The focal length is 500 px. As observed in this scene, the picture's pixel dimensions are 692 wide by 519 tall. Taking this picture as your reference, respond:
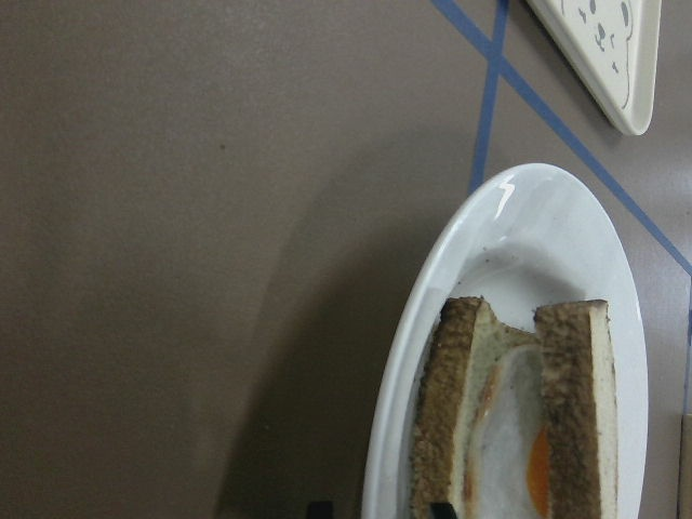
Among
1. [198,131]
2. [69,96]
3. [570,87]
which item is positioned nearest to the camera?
[69,96]

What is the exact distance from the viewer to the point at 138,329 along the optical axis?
0.124 meters

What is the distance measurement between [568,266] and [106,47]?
0.208 meters

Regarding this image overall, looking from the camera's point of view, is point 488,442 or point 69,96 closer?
point 69,96

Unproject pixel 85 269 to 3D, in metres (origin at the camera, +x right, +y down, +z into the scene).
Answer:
(-0.060, 0.002, 0.116)

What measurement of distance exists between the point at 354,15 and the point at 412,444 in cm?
14.9

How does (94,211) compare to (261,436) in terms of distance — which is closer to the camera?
(94,211)

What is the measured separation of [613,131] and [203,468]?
33.9 cm

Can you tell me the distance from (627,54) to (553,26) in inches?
5.42

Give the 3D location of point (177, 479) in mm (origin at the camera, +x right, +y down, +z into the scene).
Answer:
(-44, 57, 131)

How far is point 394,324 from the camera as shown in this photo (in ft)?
0.619

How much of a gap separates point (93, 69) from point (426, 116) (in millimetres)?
126

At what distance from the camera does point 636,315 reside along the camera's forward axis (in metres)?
0.270

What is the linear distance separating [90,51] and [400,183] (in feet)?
0.367

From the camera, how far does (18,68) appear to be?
108 mm

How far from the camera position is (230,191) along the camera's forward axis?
0.143 meters

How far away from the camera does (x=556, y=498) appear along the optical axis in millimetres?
162

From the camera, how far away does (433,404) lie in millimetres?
169

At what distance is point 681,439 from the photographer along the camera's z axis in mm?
455

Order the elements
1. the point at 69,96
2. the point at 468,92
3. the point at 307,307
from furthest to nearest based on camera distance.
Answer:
the point at 468,92
the point at 307,307
the point at 69,96

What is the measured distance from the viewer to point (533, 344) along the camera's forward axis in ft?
0.633

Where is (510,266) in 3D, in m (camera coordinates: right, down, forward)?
(0.072, 0.002, 0.218)

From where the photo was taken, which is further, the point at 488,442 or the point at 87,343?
the point at 488,442
